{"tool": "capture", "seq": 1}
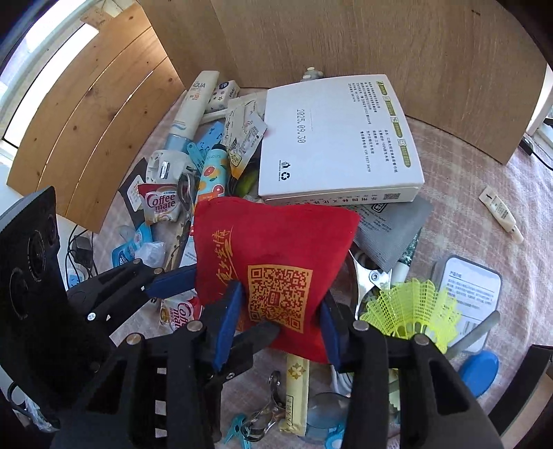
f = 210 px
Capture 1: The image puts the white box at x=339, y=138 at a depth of 141mm.
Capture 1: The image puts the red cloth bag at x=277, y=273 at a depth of 108mm.
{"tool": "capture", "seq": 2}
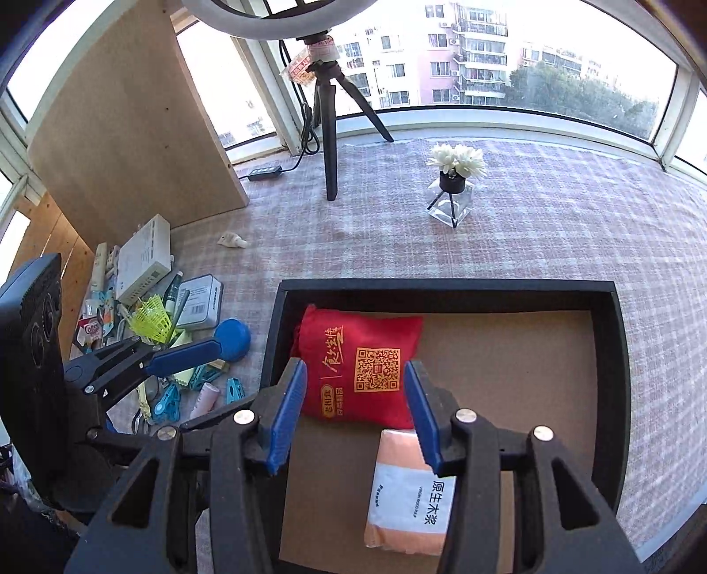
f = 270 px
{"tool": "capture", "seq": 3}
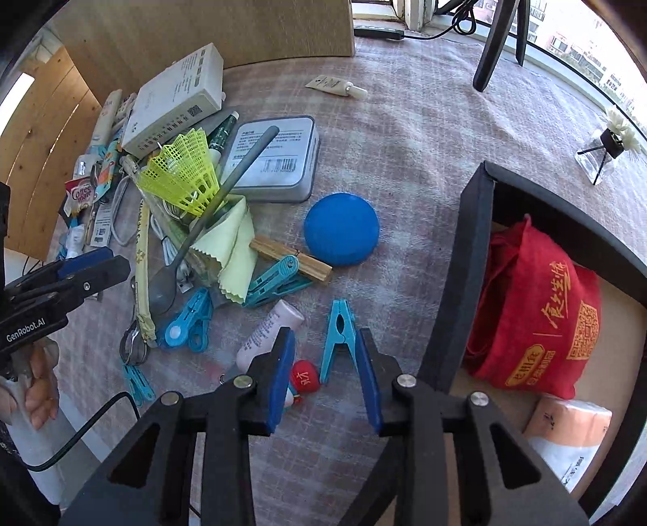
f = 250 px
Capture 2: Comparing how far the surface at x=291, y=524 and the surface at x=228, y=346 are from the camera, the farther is the surface at x=228, y=346.
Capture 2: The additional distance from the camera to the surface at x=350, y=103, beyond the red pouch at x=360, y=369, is 175mm.
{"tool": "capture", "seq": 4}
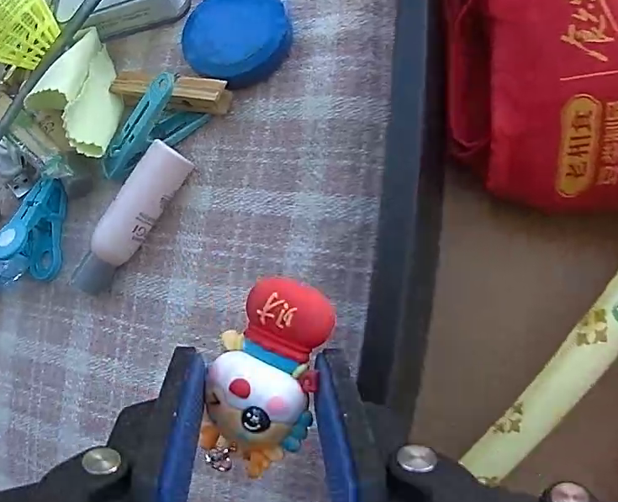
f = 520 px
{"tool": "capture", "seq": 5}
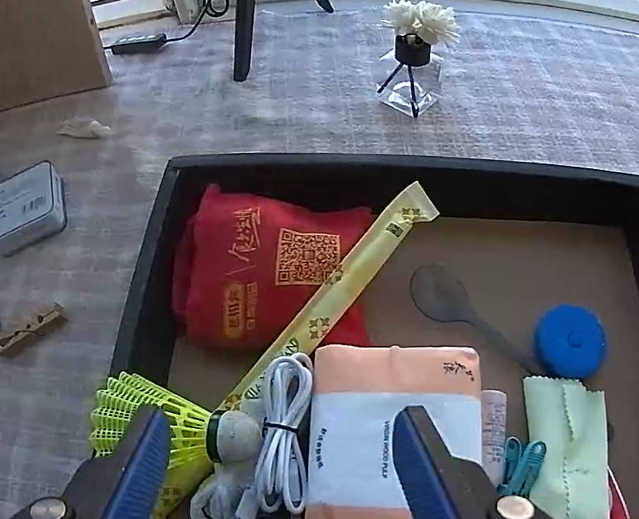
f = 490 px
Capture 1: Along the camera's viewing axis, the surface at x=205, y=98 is 245mm out.
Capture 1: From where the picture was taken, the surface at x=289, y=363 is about 140mm away.
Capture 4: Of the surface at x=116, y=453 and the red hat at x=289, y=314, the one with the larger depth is the red hat at x=289, y=314.
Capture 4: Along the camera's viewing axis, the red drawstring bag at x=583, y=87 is 140mm out.
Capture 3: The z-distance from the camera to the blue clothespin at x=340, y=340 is 146mm.
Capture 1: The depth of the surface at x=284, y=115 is 164mm.
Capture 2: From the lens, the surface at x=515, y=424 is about 199mm away.
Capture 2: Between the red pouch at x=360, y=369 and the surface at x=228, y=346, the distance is 164mm.
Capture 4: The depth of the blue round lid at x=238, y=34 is 204mm.
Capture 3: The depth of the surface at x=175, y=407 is 61mm.
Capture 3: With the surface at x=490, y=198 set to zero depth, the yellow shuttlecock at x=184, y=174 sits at 21mm.
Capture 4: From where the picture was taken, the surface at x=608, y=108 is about 138mm away.
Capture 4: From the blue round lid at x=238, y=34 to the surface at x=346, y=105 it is 56mm.
